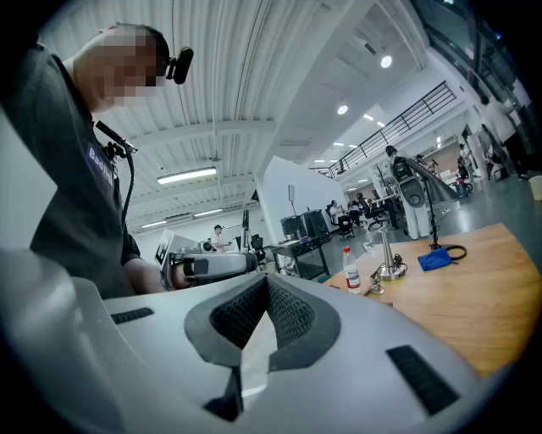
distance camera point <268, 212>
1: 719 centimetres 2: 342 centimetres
2
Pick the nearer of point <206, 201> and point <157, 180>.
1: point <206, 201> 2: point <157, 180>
2
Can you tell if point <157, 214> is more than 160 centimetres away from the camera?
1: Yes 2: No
1
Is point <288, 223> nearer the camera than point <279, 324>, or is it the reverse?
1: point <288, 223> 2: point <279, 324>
2
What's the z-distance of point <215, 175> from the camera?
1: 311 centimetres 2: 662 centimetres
1
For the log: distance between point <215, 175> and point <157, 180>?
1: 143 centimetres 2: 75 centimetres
1
